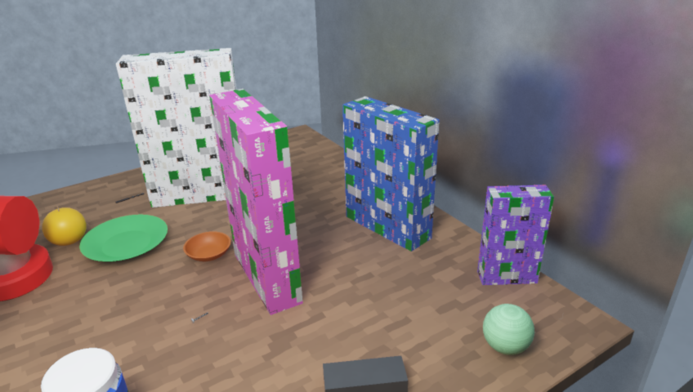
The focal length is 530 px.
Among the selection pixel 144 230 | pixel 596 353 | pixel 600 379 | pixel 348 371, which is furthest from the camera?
pixel 144 230

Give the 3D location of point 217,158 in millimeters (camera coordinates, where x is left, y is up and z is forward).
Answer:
(257, 74, 1057)

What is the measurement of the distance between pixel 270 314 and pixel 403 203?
286mm

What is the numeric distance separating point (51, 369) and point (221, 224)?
47.1 centimetres

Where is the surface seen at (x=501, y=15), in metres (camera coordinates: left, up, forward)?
(-0.251, 0.293, 0.859)

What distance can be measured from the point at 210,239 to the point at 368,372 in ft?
1.399

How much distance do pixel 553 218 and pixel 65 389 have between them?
74.3 centimetres

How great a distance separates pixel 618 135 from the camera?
748 mm

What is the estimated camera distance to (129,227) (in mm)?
1010

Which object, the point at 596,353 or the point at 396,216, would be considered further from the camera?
the point at 396,216

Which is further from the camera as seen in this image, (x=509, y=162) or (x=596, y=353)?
(x=509, y=162)

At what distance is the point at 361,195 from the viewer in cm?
97.4

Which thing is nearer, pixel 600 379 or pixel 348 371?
pixel 348 371

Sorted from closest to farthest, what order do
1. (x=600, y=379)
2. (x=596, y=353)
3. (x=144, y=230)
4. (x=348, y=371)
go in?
1. (x=348, y=371)
2. (x=596, y=353)
3. (x=600, y=379)
4. (x=144, y=230)

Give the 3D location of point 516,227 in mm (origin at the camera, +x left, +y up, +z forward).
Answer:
(-255, -47, 792)

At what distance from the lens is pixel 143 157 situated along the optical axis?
1.031 m

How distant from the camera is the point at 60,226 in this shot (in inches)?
36.89

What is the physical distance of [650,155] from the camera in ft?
2.349

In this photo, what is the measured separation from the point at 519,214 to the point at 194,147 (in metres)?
0.621

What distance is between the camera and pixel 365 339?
2.464ft

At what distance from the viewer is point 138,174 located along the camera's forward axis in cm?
122.1

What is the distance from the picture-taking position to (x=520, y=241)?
804 mm

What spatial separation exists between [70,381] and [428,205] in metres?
0.588
